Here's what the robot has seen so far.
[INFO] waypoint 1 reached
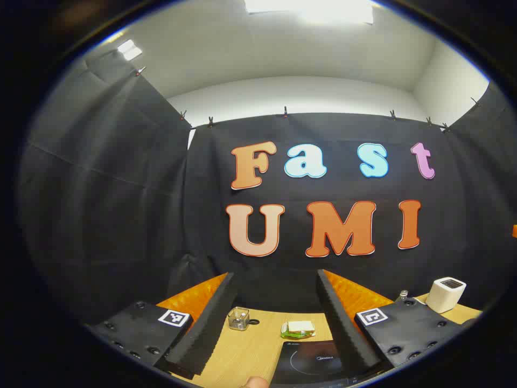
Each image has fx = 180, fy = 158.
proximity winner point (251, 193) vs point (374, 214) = Point (374, 214).
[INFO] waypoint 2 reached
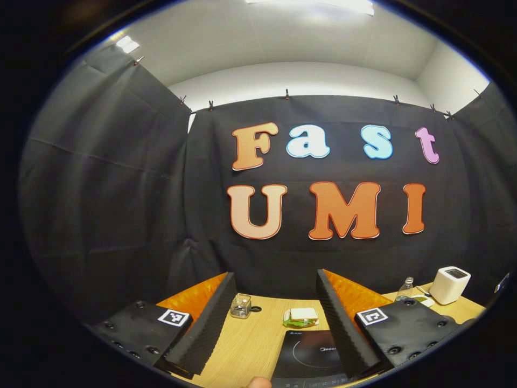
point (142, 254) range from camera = 575 millimeters.
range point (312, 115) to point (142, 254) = 1224 millimeters.
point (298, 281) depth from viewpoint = 737 millimeters.
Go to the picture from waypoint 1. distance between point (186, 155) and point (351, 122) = 1148 millimeters.
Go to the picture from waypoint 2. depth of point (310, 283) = 715 millimeters.
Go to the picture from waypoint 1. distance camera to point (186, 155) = 1115 millimeters.
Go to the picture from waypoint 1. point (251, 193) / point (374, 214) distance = 669 millimeters.
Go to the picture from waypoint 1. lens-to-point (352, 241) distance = 703 millimeters.
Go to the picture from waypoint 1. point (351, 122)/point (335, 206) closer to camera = Point (335, 206).
